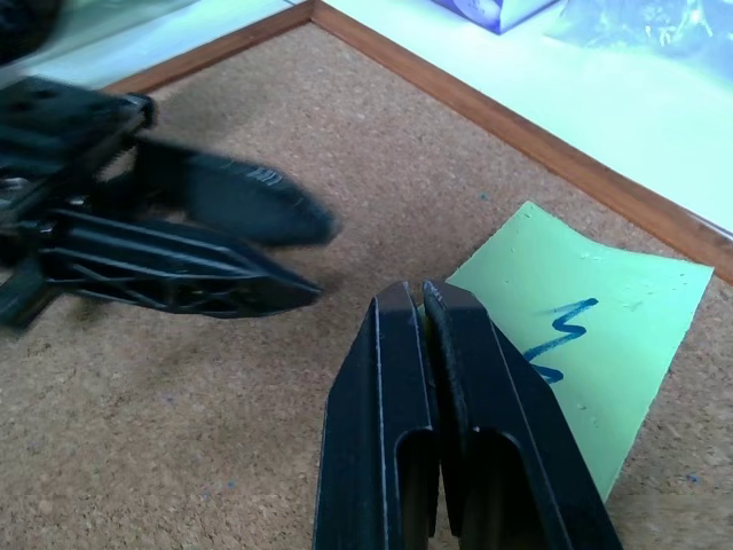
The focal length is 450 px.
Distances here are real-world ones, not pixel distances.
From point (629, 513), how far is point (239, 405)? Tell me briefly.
~11.7 centimetres
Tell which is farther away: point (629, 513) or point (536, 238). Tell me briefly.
Point (536, 238) is further.
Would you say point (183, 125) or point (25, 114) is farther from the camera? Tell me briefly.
Probably point (183, 125).
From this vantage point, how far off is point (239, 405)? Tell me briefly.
It's 14.2 centimetres away.
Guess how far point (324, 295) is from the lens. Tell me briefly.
Looks like 16.4 centimetres.
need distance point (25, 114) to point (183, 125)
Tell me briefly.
That's roughly 9.6 centimetres.
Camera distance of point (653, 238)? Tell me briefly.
Somewhere near 17.5 centimetres.
